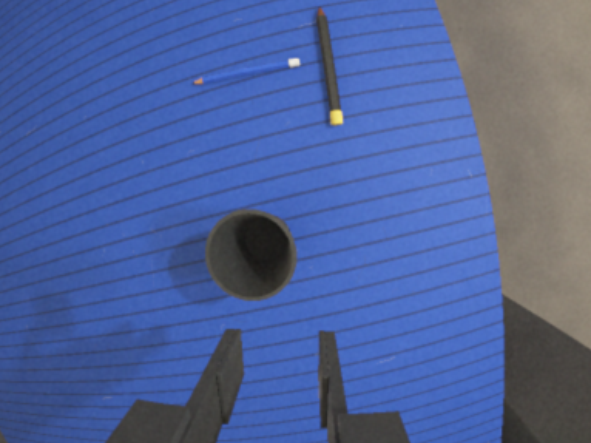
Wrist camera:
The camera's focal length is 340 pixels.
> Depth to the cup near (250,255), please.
That's 12.3 inches.
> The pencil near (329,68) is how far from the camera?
That's 11.4 inches.
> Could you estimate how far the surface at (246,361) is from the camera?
Looks like 13.1 inches.
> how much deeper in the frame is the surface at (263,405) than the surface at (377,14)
Close to 1.8 inches.
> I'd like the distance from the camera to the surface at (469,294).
Estimated at 12.2 inches.
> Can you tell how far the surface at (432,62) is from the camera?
It's about 11.5 inches away.
